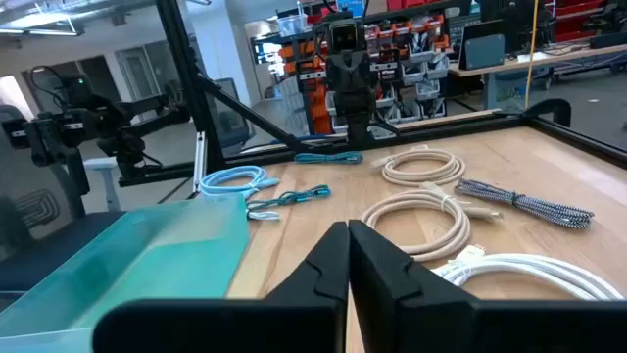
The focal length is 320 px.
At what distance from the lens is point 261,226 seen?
499 mm

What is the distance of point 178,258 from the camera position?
0.452m

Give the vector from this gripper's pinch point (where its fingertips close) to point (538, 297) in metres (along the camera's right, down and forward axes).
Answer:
(0.188, 0.087, 0.168)

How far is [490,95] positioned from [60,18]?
521.1cm

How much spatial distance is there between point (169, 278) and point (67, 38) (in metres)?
5.318

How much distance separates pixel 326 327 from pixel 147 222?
0.529m

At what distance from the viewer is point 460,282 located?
0.301m

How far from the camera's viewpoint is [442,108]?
89.29 inches

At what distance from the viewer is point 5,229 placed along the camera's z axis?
1.283 meters

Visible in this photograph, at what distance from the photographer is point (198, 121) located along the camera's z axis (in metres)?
0.745

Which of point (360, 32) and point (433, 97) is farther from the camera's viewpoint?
point (433, 97)

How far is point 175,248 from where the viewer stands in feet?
1.575

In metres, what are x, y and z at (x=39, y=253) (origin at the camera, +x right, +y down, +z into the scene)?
(-1.102, 0.299, 1.256)

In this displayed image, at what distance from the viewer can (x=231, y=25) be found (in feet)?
12.848

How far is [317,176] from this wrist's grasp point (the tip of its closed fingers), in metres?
0.535

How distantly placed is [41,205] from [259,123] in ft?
4.317

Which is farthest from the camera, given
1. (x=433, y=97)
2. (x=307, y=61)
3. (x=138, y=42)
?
(x=138, y=42)

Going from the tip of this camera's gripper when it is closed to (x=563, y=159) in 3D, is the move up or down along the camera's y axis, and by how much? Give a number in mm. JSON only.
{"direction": "up", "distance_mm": 50}

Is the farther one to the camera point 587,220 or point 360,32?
point 360,32

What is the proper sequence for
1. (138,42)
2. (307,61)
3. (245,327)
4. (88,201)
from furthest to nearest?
(138,42) → (307,61) → (88,201) → (245,327)

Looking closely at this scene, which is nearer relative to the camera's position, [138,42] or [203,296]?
[203,296]

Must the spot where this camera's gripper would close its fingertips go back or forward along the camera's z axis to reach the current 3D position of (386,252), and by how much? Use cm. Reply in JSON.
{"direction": "back", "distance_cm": 3.1}

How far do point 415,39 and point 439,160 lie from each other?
71.77 inches

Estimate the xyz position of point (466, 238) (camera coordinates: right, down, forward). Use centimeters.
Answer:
(17.8, 7.0, 36.8)

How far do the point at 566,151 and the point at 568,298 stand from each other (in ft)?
1.224

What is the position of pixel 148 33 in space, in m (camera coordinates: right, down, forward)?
(-2.212, -1.928, 4.178)

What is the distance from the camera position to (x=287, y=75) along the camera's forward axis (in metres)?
2.779
